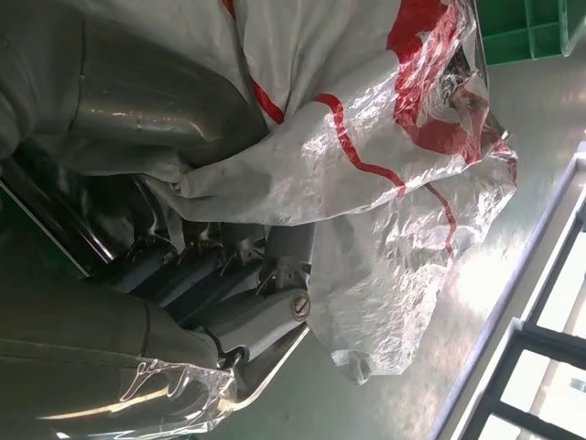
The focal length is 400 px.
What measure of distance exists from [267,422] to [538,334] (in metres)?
2.11

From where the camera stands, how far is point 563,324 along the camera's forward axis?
7.080 feet

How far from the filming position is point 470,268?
1.713 feet

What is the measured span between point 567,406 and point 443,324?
5.929ft

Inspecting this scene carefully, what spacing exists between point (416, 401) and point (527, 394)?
1811 mm

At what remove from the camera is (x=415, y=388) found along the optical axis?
1.514ft

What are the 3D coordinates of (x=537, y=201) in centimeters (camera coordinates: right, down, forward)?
(39.9, -3.0, 66.0)

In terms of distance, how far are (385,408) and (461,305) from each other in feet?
0.57

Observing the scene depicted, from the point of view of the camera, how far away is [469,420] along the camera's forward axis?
1820 millimetres

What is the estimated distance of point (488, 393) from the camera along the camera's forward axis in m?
1.90

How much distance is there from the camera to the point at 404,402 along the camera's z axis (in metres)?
0.45

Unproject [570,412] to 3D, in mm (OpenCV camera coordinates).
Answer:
(1221, 849, 1768)

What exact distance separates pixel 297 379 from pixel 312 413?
45mm

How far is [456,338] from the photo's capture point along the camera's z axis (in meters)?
0.52

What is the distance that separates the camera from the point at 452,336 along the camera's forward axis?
0.51 meters

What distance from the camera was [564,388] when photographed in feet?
6.06

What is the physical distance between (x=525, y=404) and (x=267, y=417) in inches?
79.60

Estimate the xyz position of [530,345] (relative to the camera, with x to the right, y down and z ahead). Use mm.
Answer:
(1182, 624, 1999)
